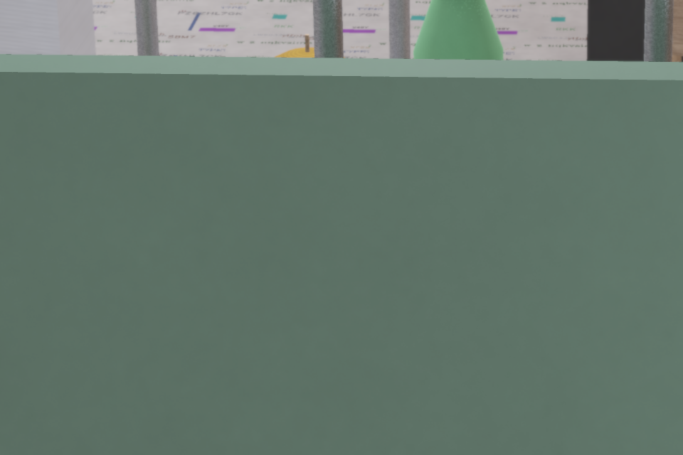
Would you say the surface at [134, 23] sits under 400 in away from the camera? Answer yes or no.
yes
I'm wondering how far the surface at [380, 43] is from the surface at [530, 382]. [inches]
153.1 in
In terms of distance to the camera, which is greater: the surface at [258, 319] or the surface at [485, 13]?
the surface at [485, 13]
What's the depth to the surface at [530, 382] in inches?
35.3 in
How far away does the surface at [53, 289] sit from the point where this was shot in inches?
35.6 in
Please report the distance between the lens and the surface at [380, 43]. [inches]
187.5 in
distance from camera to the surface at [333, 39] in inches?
43.0 in
